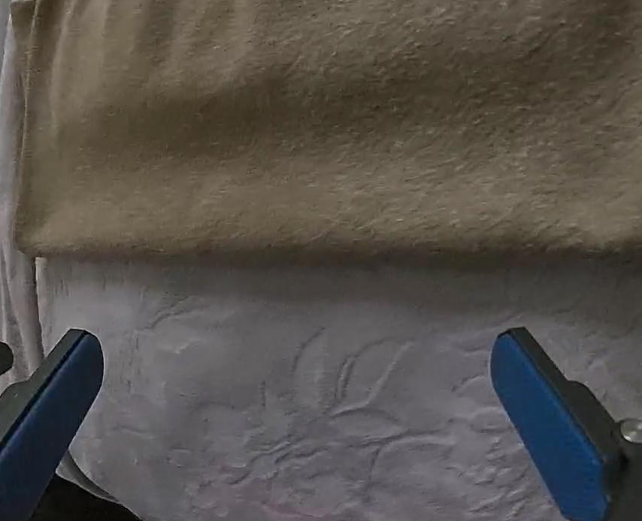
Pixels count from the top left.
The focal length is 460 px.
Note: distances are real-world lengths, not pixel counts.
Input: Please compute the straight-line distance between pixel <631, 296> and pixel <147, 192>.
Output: 20.7 centimetres
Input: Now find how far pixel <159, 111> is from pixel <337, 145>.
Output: 10.1 centimetres
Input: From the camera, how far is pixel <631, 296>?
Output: 12.4 centimetres
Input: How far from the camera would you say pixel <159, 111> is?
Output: 20.4 centimetres
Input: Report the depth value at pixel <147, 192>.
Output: 21.0 centimetres
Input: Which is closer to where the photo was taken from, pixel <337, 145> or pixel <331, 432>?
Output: Pixel <337, 145>
